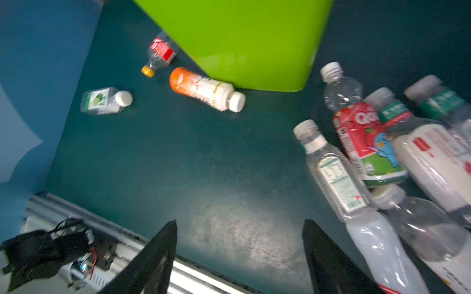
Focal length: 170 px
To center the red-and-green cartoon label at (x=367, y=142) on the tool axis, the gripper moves 20.4 cm to the right and 3.5 cm down.
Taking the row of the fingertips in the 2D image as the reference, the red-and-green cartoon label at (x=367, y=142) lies above it.
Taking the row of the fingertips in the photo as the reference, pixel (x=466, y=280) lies below it.
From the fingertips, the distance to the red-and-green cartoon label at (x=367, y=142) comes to 26.0 cm.
